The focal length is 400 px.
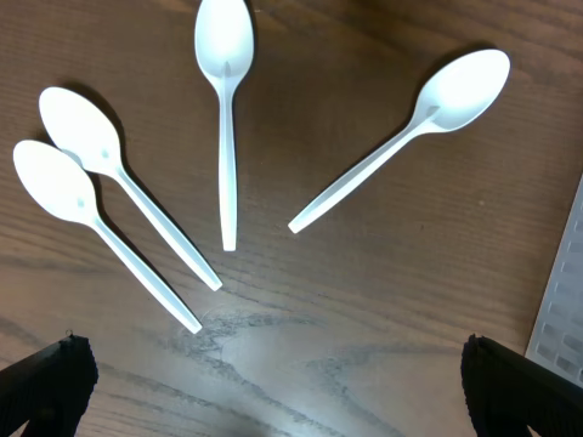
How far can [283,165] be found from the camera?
0.26m

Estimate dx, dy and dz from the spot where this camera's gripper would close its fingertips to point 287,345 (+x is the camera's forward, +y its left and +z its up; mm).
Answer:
(174, -2, -53)

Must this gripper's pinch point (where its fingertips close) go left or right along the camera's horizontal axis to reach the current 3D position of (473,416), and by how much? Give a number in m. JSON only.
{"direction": "right", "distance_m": 0.047}

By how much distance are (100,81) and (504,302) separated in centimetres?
30.8

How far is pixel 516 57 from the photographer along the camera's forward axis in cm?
25.8

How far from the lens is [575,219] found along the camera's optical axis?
259 mm

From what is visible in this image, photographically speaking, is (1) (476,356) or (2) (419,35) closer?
(1) (476,356)

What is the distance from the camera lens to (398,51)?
0.26 metres

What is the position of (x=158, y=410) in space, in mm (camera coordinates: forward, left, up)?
(271, 94, -135)

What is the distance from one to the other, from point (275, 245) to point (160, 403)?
0.452ft

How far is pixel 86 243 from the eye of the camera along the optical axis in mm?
263

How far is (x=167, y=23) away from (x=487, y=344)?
0.26 m

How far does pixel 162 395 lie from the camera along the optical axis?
0.27 m

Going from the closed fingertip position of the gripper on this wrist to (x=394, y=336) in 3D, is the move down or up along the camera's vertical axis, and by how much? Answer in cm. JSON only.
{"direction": "down", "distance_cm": 4.6}

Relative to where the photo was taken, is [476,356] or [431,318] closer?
[476,356]

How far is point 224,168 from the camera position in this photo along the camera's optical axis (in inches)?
10.17

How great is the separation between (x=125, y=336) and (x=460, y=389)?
23.3 cm

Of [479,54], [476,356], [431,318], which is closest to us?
[476,356]

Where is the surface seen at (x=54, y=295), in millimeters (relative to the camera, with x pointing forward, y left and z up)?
(265, 166, -54)

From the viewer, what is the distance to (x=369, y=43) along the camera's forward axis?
0.26 meters

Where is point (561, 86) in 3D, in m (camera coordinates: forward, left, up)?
(0.259, -0.173, 0.085)

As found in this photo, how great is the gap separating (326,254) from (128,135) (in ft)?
0.51

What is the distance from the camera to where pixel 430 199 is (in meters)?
0.26

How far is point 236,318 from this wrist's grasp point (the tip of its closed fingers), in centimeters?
17.9

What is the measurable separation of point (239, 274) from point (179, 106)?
0.392ft

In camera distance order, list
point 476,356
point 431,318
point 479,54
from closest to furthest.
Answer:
point 476,356 < point 479,54 < point 431,318

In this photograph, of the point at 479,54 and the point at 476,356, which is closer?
the point at 476,356
